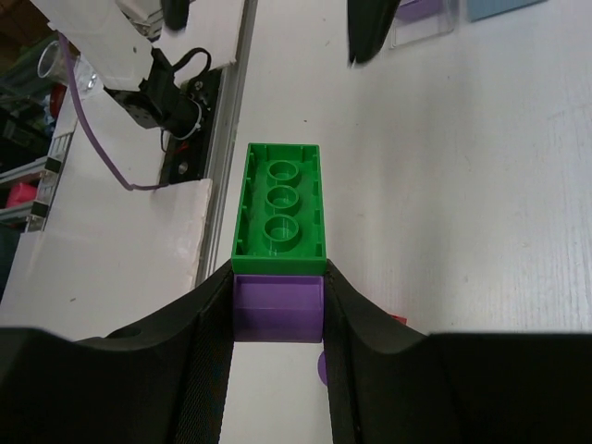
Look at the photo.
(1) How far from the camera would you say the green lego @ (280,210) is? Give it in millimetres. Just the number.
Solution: 141
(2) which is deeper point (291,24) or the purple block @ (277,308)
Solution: point (291,24)
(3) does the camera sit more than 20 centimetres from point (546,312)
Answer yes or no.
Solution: Yes.
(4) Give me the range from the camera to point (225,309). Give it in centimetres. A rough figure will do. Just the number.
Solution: 11
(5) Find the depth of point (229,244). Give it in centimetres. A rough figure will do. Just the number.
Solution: 48
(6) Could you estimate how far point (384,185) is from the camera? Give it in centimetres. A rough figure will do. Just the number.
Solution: 39
